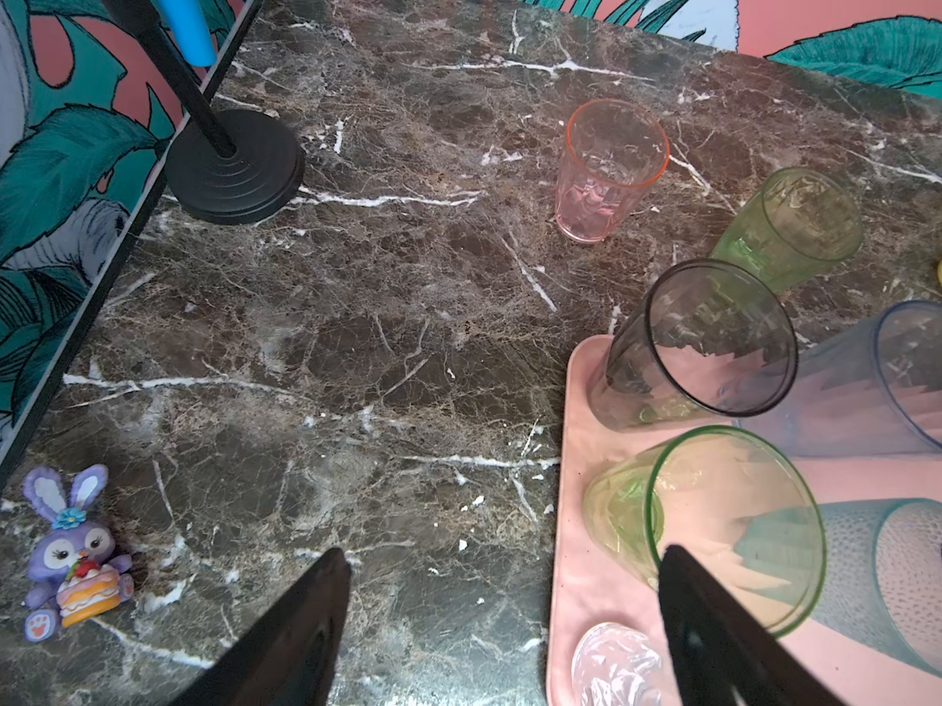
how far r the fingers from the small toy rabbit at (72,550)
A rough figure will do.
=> 12 in
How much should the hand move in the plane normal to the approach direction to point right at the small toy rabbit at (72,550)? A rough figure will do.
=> left: 10 in, then down: 5 in
